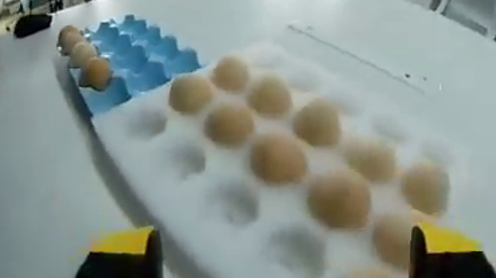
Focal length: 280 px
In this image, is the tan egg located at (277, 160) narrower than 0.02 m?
No
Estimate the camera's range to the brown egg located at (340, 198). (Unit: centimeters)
16.9 cm
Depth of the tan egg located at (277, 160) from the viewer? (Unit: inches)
7.6 in
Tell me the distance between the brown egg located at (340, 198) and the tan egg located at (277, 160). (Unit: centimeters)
5.1 cm
